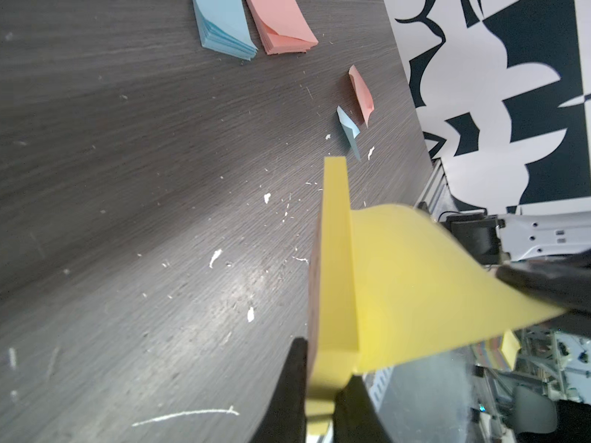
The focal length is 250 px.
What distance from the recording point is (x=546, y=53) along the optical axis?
0.449m

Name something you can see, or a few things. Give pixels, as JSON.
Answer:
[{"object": "top yellow page", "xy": [415, 275]}]

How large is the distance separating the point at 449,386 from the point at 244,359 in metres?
0.536

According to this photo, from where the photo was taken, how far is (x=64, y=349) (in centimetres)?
15.1

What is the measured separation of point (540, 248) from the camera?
32.7cm

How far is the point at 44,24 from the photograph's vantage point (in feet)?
0.508

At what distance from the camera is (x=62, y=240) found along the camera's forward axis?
0.505 feet

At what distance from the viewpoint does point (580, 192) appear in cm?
52.1

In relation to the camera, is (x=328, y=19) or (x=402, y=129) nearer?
(x=328, y=19)

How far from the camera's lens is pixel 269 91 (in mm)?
269

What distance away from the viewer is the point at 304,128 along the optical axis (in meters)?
0.302

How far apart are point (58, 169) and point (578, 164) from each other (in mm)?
851

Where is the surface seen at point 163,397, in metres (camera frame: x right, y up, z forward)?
(-0.088, -0.111, 0.180)

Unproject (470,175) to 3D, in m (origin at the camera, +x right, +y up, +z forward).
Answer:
(0.486, 0.119, 0.646)

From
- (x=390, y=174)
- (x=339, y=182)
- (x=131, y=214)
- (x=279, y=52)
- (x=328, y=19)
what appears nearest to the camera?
(x=339, y=182)

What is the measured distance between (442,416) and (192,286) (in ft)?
1.865

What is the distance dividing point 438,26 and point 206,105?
610 millimetres

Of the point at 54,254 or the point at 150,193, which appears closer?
the point at 54,254
